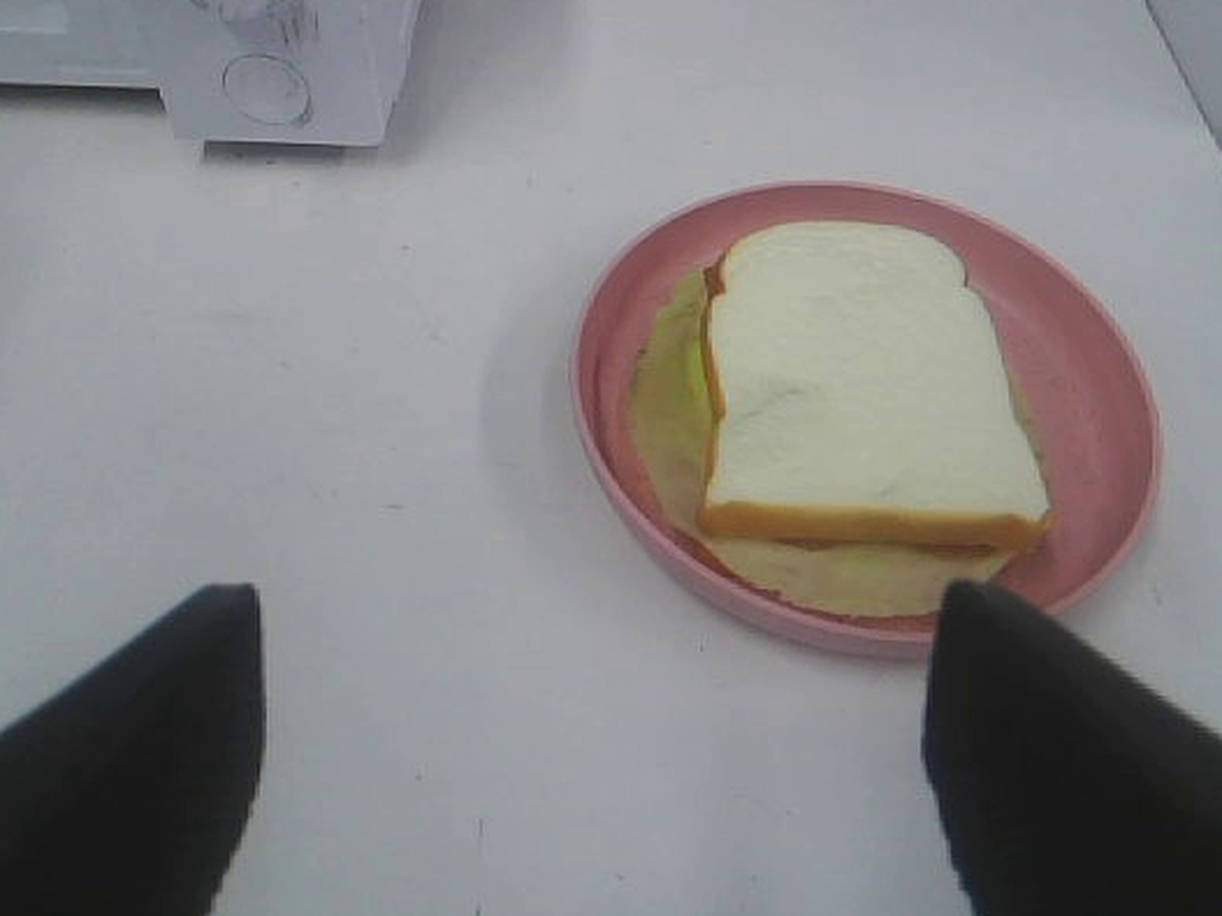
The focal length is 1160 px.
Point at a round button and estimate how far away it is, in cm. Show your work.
Pixel: (267, 91)
Edges: (226, 90), (309, 90)
Size in pixels = 309 - 226 = 83 px
Physical size ~ 3.5 cm
Depth = focal length * physical size / size in pixels = 1160 * 3.5 / 83 = 48.9 cm
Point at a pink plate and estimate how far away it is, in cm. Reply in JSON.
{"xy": [1077, 369], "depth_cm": 45.2}
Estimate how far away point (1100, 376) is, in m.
0.444
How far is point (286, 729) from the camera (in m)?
0.367
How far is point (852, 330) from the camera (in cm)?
41.1
